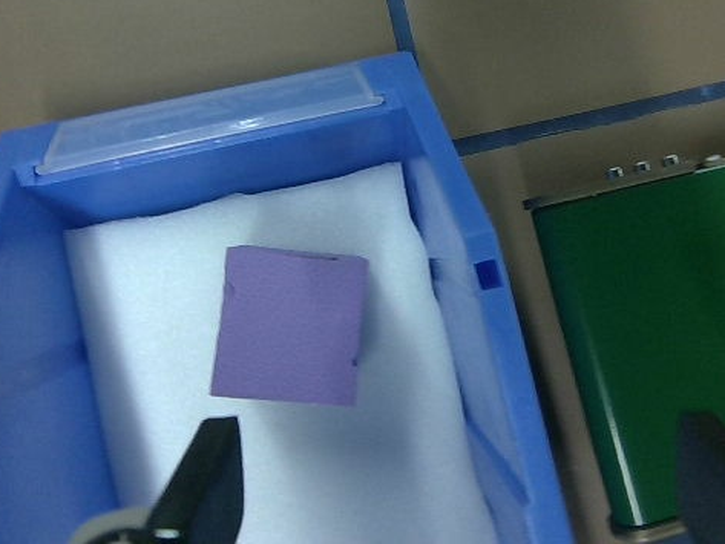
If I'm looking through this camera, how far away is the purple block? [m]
0.291 m.
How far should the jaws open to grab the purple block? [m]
0.057 m.
